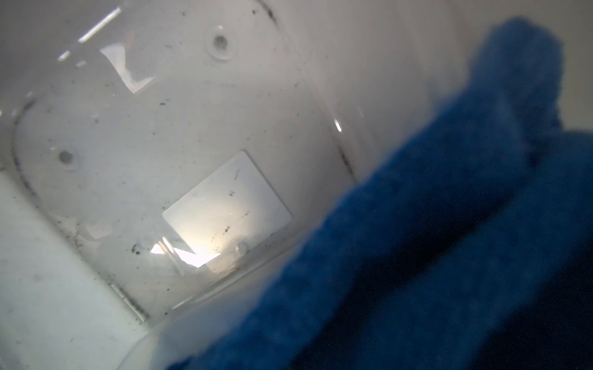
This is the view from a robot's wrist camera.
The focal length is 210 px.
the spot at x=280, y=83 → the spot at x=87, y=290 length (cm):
11.5
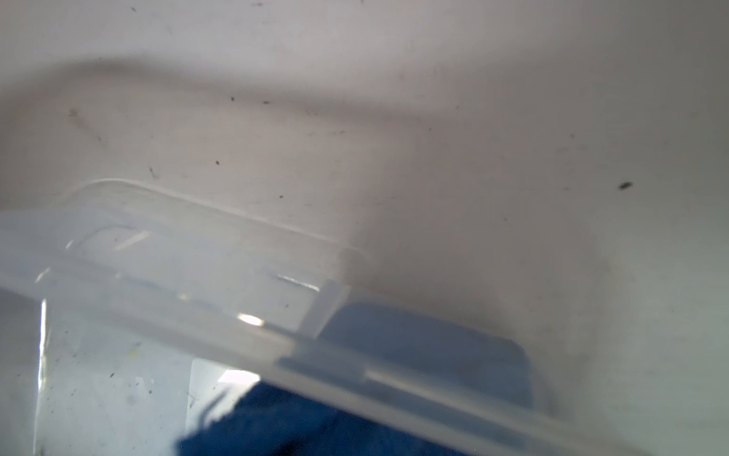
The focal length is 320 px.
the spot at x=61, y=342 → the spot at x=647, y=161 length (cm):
19.3
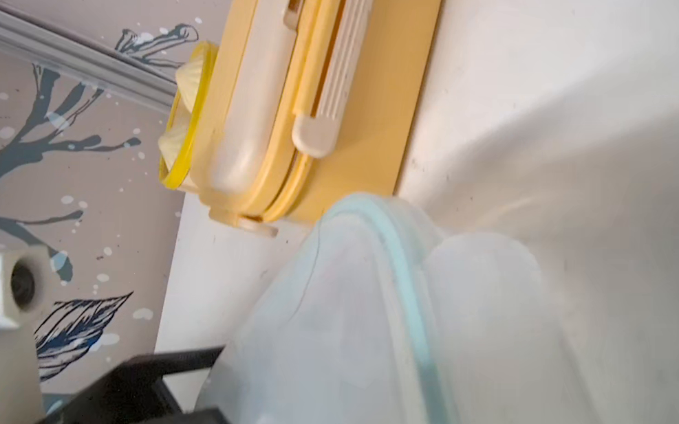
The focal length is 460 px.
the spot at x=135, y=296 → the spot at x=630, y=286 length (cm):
73.9
